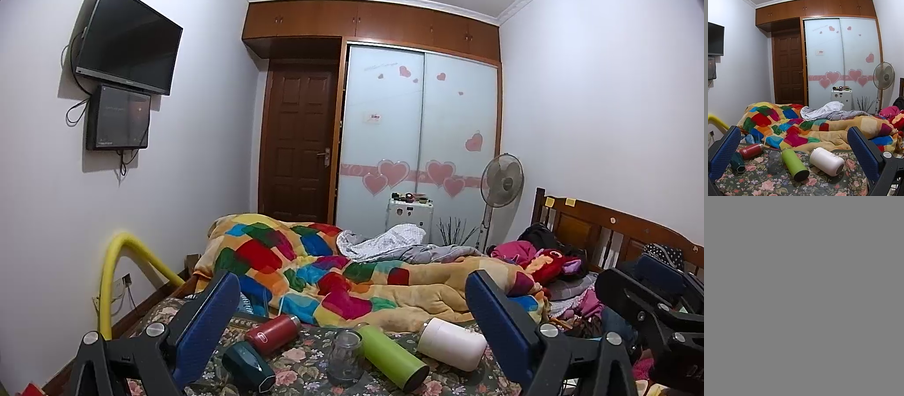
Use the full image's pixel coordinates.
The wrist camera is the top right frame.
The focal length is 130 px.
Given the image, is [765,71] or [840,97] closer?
[840,97]

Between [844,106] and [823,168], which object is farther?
[844,106]

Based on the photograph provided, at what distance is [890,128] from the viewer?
751 mm

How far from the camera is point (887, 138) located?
2.295 ft

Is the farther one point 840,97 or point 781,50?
point 781,50

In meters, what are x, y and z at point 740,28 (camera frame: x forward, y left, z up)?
(1.763, 1.127, 1.229)

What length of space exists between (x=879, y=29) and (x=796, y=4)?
1.71 m

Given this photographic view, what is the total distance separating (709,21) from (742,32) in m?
0.83

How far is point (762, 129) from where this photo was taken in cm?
92.1

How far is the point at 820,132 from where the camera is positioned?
36.18 inches

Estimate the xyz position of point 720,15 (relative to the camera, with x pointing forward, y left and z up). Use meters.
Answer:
(1.222, 1.200, 1.188)

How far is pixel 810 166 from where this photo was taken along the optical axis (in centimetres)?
49.5

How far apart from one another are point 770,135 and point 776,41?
2610mm

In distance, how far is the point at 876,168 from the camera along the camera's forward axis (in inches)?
2.73

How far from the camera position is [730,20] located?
4.780ft

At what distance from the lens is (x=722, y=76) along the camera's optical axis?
148.1 cm

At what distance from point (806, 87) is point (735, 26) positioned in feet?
5.60
